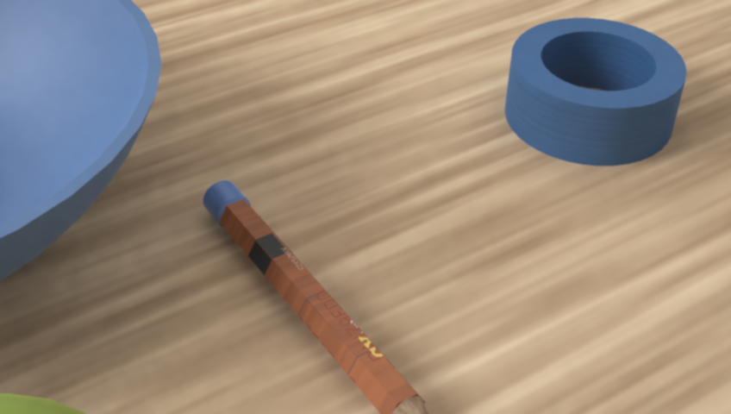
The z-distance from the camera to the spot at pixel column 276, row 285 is 23 centimetres.
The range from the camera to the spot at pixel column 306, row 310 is 23 centimetres.
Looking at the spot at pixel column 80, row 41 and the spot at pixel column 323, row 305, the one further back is the spot at pixel column 80, row 41.
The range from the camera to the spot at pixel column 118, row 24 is 26 centimetres.
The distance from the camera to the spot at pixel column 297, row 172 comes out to 28 centimetres.
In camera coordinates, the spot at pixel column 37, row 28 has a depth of 28 centimetres.
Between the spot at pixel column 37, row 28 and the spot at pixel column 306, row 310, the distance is 12 centimetres.
